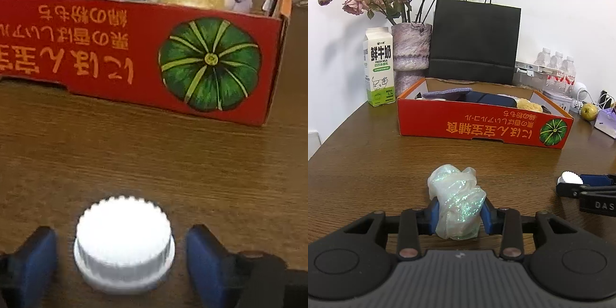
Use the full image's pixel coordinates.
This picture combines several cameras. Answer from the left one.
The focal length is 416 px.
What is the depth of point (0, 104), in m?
0.274
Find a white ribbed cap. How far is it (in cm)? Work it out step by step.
Position in the image: (124, 253)
Endpoints: (73, 245), (174, 245)
Size in the image = 174 - 73 = 101 px
Real size: about 3.6 cm
Distance = focal length * real size / size in the image = 416 * 3.6 / 101 = 14.8 cm
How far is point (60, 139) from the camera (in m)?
0.238
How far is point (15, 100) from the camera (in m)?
0.277
